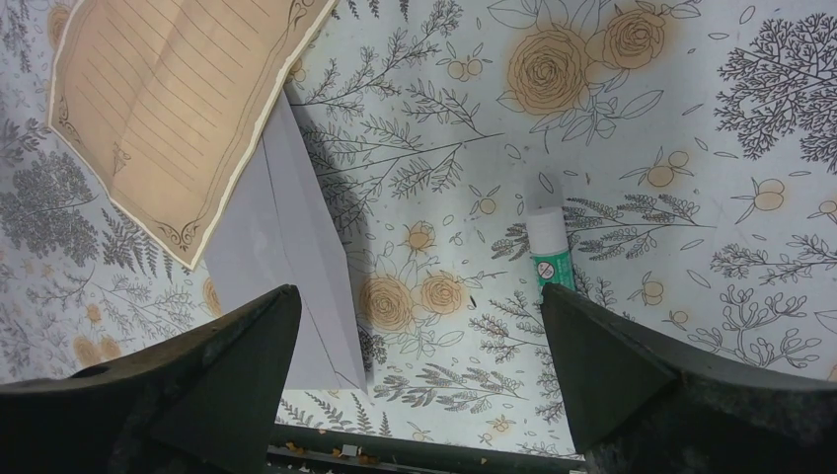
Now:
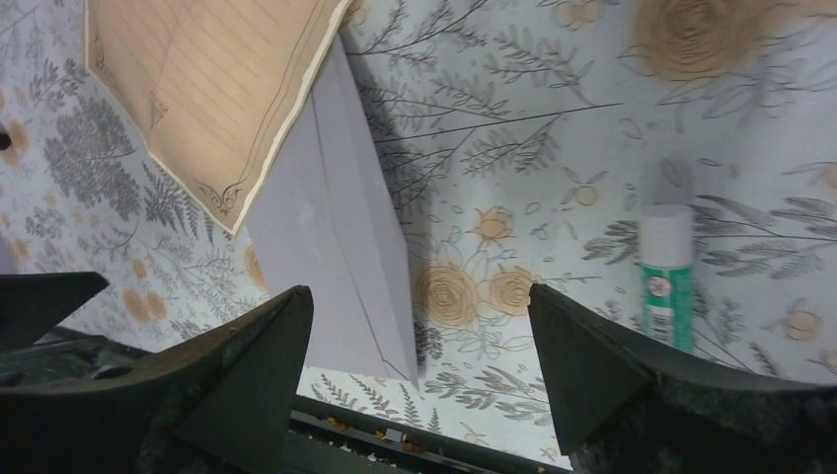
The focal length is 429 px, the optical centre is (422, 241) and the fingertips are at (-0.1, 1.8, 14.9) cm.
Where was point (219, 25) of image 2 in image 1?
[181, 85]
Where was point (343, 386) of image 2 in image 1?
[300, 404]
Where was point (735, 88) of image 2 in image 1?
[578, 118]
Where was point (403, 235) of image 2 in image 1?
[345, 253]
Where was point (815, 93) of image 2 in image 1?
[628, 120]
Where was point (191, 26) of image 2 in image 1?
[156, 86]
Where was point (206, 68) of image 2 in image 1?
[168, 121]
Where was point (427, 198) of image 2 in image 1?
[364, 220]
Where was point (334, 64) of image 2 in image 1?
[280, 113]
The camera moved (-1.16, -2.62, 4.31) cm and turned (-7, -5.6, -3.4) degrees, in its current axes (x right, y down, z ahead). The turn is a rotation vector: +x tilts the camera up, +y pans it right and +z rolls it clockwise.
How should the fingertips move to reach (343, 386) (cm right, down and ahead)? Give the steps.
In image 1: (300, 404)
Lens distortion: small
Corrected for the turn = (300, 404) rotated by (7, 5.6, 3.4) degrees = (340, 338)
Shift in y = 338 - 386 = -48 px
Pixels from centre = 338 - 241 = 97 px
Depth = (focal length × move down - pixels from centre × move ahead) / shift = (429 × (-2.62) - 97 × 4.31) / (-48) = (-1123.98 - 418.07) / (-48) = -1542.05 / (-48) = 32.1 cm
Right of the camera = (x - centre x) × depth / focal length = (343 - 422) × 32.1 / 429 = -5.9 cm
Down from the camera = (y - centre y) × depth / focal length = (386 - 241) × 32.1 / 429 = 10.8 cm
Offset = (right, down, depth) - fingertips = (-5.9, 10.8, 32.1) - (-0.1, 1.8, 14.9) = (-5.8, 9.0, 17.2) cm
Between the fingers? no
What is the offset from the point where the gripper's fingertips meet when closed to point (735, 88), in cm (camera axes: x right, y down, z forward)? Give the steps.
In image 1: (578, 118)
Lens distortion: small
Corrected for the turn = (578, 118) rotated by (7, 5.6, 3.4) degrees = (645, 64)
Shift in x = 645 - 735 = -90 px
Pixels from centre = 645 - 422 = 223 px
Depth = (focal length × move right - pixels from centre × move ahead) / shift = (429 × (-1.16) - 223 × 4.31) / (-90) = (-497.64 - 961.13) / (-90) = -1458.77 / (-90) = 16.2 cm
Right of the camera ≈ 12.0 cm
Down from the camera ≈ -5.9 cm
Offset = (right, down, depth) - fingertips = (12.0, -5.9, 16.2) - (-0.1, 1.8, 14.9) = (12.1, -7.7, 1.3) cm
Between the fingers? no
